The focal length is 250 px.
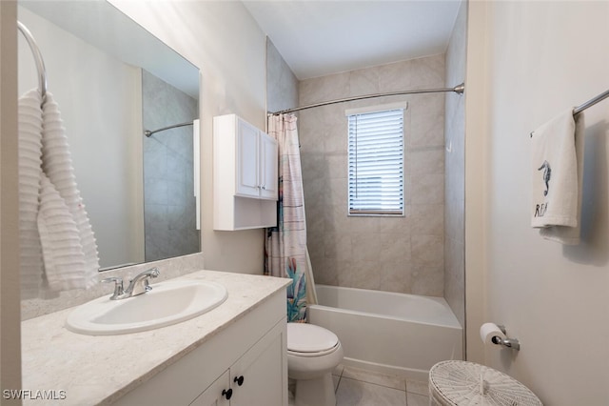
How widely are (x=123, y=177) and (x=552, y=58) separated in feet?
5.62

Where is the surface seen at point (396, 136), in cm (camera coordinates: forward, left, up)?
(250, -93, 67)

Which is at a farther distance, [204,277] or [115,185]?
[204,277]

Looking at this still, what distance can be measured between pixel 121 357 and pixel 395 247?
7.68 ft

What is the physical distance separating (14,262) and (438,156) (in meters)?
2.67

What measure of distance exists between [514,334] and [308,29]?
242 cm

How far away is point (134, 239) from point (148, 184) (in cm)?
25

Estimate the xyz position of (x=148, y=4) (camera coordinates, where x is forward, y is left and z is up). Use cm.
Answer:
(112, 70, 90)

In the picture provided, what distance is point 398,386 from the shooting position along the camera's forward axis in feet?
5.67

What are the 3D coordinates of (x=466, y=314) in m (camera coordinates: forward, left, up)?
(1.61, -1.05, -0.72)

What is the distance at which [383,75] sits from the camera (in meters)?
2.53

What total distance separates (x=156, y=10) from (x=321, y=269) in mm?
2442

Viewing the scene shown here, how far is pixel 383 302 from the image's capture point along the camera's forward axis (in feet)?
8.07

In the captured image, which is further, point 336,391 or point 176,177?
point 336,391

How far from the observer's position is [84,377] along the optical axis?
0.48 m

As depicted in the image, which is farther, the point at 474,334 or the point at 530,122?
the point at 474,334

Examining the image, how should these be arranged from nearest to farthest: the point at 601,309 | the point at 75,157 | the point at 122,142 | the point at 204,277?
the point at 601,309
the point at 75,157
the point at 122,142
the point at 204,277

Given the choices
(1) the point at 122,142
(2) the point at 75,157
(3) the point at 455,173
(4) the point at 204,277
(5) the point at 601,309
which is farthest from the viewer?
(3) the point at 455,173

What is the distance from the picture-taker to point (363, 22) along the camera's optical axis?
1.96 m

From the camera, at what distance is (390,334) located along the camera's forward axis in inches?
72.3

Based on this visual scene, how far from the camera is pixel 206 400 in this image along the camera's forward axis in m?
0.68

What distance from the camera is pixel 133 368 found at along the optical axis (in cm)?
51

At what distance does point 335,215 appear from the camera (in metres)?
2.70
